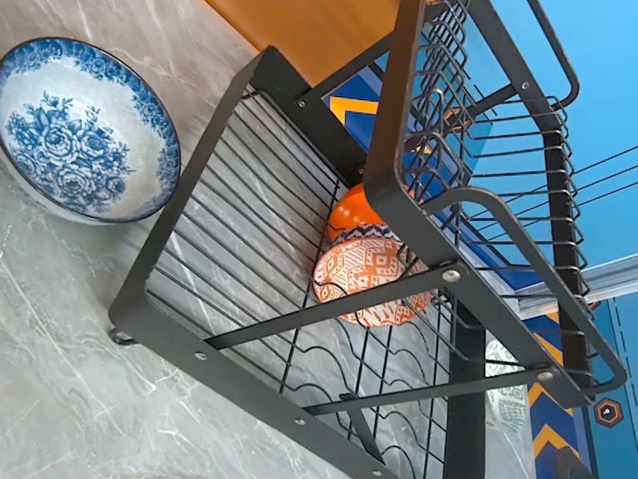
is the spot at pixel (420, 356) more distant from the lens than the spot at pixel (556, 219)
Yes or no?
yes
Find out if the spot at pixel (417, 217) is farther than 400 millimeters from the camera
Yes or no?
no
closer to camera: the spot at pixel (113, 257) or the spot at pixel (156, 68)?
the spot at pixel (113, 257)
Could you work out the distance between the spot at pixel (556, 219) and the spot at pixel (523, 405)? Roughly is fine.
about 510 millimeters
Using depth, how far is the spot at pixel (601, 98) from the spot at pixel (156, 68)? Roughly is fine.
about 515 millimeters
Find the depth of the spot at pixel (523, 405). Roughly is fine.
about 795 millimeters
